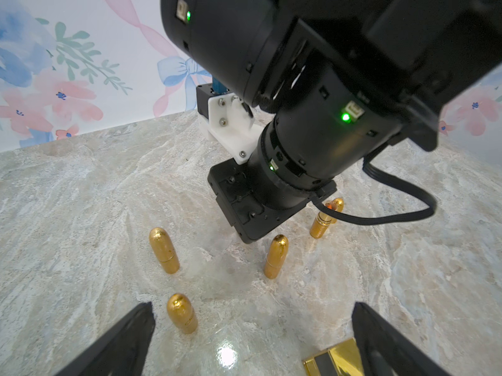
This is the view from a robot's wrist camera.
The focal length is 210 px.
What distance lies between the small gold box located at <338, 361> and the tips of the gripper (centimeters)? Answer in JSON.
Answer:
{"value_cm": 9.8}
